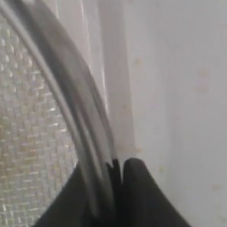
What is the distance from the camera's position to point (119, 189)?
10.3 cm

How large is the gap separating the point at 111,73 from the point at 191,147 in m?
0.046

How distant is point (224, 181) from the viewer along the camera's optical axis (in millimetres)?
160

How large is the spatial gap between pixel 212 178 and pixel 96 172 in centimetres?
7.9

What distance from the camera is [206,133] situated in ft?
0.519

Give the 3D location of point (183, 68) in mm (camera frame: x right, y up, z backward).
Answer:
(29, 19, -155)

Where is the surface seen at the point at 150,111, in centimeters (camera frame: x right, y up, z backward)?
(1.6, 0.1, -16.0)

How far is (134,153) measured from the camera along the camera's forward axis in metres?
0.164

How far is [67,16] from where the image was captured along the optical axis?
158 millimetres

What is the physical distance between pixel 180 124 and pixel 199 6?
0.160ft

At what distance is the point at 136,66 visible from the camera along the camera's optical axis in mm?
158

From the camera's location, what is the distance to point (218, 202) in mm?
162

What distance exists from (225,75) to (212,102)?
1.2cm

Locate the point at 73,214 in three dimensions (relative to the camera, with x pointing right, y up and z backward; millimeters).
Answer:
(-9, -23, -89)

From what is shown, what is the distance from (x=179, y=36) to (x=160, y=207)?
8.2cm

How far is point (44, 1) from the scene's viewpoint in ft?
0.517

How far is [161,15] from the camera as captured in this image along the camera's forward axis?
154 mm
